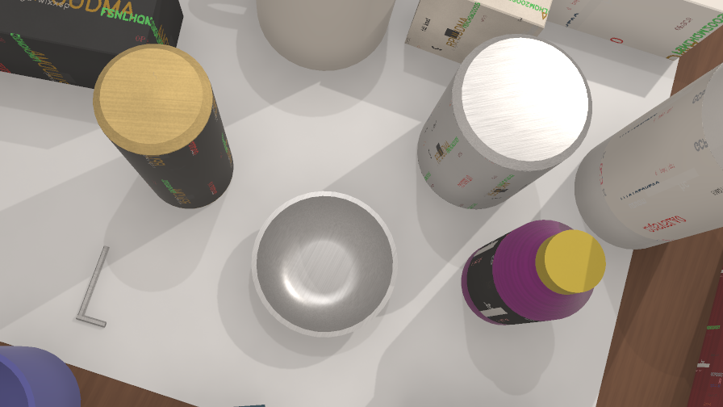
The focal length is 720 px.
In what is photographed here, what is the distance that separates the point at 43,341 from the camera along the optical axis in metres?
0.42

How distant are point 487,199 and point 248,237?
0.490 ft

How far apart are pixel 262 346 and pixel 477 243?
15.0cm

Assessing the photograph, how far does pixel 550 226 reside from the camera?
0.37 meters

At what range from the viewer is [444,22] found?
1.434 ft

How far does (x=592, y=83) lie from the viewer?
1.607 ft

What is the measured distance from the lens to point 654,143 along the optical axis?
1.211 ft

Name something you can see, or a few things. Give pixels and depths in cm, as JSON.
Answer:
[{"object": "hex key", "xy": [90, 291], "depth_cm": 42.7}, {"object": "can", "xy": [165, 123], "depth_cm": 31.8}, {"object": "bottle", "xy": [532, 274], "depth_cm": 35.3}, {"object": "bowl", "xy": [324, 264], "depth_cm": 44.3}]

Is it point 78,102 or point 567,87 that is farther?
point 78,102

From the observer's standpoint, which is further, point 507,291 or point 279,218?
point 279,218

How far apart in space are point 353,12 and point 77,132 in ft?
0.63

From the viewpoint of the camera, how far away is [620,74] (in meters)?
0.49

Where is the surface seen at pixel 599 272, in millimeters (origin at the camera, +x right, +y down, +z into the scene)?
(112, 33, 338)

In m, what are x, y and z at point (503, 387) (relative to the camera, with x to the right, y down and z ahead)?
(0.088, 0.114, 0.443)

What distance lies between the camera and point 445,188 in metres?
0.44

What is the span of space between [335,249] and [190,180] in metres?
0.11

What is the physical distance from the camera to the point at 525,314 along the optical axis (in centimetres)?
37.1

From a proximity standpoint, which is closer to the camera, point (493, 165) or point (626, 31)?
point (493, 165)
